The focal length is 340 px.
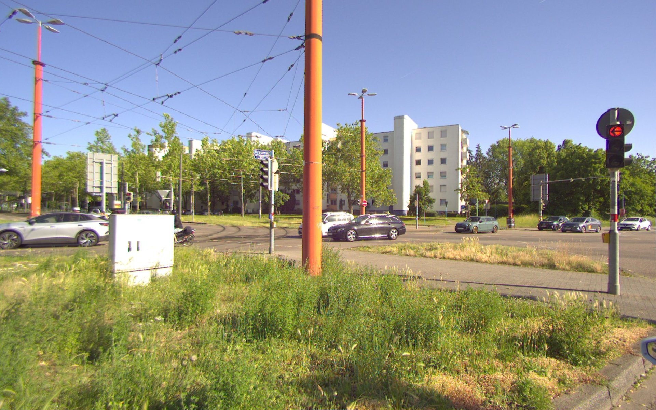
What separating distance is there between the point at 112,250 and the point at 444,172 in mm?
70344

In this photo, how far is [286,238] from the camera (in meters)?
19.6

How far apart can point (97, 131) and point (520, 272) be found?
64746 mm

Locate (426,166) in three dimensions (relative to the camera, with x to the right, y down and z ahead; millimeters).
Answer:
(20551, -8406, 72219)

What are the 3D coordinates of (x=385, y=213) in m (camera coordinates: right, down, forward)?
(11.03, 1.22, 66.85)

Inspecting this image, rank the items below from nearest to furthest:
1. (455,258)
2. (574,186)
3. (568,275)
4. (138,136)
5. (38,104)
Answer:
(568,275) < (455,258) < (38,104) < (138,136) < (574,186)

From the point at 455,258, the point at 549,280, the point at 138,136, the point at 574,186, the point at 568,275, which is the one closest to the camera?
the point at 549,280

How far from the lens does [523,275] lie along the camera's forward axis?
8.02 m

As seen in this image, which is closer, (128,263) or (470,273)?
(128,263)

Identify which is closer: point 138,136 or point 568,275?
point 568,275

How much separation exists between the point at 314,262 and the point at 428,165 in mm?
68627

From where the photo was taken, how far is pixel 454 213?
64.8 meters

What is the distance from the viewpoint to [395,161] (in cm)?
7101

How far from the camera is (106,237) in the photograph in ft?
21.6

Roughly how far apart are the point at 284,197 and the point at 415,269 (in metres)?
68.6

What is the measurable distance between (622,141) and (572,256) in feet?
14.5

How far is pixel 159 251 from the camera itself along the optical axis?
7.11m

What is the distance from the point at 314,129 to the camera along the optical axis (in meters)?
7.62

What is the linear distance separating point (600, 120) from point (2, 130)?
7548 centimetres

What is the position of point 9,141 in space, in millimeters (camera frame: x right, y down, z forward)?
(-52150, -10258, 54639)

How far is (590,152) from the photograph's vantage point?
55.5m

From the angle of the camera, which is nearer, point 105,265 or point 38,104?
point 105,265

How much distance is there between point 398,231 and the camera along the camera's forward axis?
20.3 metres
